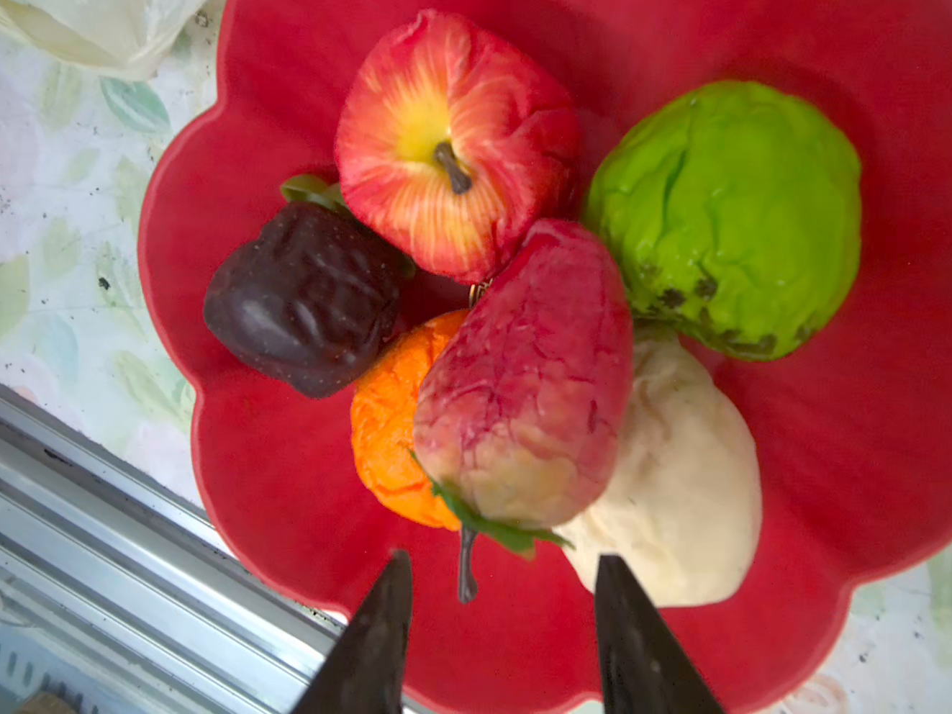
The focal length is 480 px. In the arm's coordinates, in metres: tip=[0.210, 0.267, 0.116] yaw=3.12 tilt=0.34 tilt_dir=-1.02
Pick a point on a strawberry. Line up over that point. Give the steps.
Strawberry: at (525, 374)
Spot straight below the gripper: (506, 553)
Offset right in the image ≈ 0.003 m
Offset up in the image ≈ 0.036 m
Image right, in the arm's axes = (cos(yaw), sin(yaw)) = (cos(3.12), sin(3.12)) = (-1.000, 0.022)
Image up, in the arm's axes = (-sin(yaw), cos(yaw)) = (-0.022, -1.000)
Move = offset right × image right + offset up × image up = 0.003 × (-1.000, 0.022) + 0.036 × (-0.022, -1.000) = (-0.004, -0.036) m
New position = tip + move = (0.210, 0.267) + (-0.004, -0.036) = (0.206, 0.231) m
Distance to move = √((-0.004)² + (-0.036)²) = 0.036 m
Lined up before moving (within 0.02 m)? 0.036 ≥ 0.02, so no
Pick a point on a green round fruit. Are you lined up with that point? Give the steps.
Green round fruit: at (723, 216)
Spot straight below the gripper: (506, 553)
Offset right in the image ≈ 0.046 m
Offset up in the image ≈ 0.065 m
Image right, in the arm's axes = (cos(yaw), sin(yaw)) = (cos(3.12), sin(3.12)) = (-1.000, 0.022)
Image up, in the arm's axes = (-sin(yaw), cos(yaw)) = (-0.022, -1.000)
Move = offset right × image right + offset up × image up = 0.046 × (-1.000, 0.022) + 0.065 × (-0.022, -1.000) = (-0.047, -0.064) m
New position = tip + move = (0.210, 0.267) + (-0.047, -0.064) = (0.163, 0.203) m
Distance to move = √((-0.047)² + (-0.064)²) = 0.079 m
Lined up (within 0.02 m)? 0.079 ≥ 0.02, so no
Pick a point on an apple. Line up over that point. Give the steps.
Apple: at (455, 142)
Spot straight below the gripper: (506, 553)
Offset right in the image ≈ -0.018 m
Offset up in the image ≈ 0.082 m
Image right, in the arm's axes = (cos(yaw), sin(yaw)) = (cos(3.12), sin(3.12)) = (-1.000, 0.022)
Image up, in the arm's axes = (-sin(yaw), cos(yaw)) = (-0.022, -1.000)
Move = offset right × image right + offset up × image up = -0.018 × (-1.000, 0.022) + 0.082 × (-0.022, -1.000) = (0.016, -0.082) m
New position = tip + move = (0.210, 0.267) + (0.016, -0.082) = (0.226, 0.185) m
Distance to move = √(0.016² + (-0.082)²) = 0.084 m
Lined up before moving (within 0.02 m)? 0.084 ≥ 0.02, so no
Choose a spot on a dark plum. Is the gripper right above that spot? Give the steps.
Dark plum: at (306, 299)
Spot straight below the gripper: (506, 553)
Offset right in the image ≈ -0.063 m
Offset up in the image ≈ 0.044 m
Image right, in the arm's axes = (cos(yaw), sin(yaw)) = (cos(3.12), sin(3.12)) = (-1.000, 0.022)
Image up, in the arm's axes = (-sin(yaw), cos(yaw)) = (-0.022, -1.000)
Move = offset right × image right + offset up × image up = -0.063 × (-1.000, 0.022) + 0.044 × (-0.022, -1.000) = (0.062, -0.045) m
New position = tip + move = (0.210, 0.267) + (0.062, -0.045) = (0.272, 0.222) m
Distance to move = √(0.062² + (-0.045)²) = 0.077 m
Lined up (within 0.02 m)? 0.077 ≥ 0.02, so no
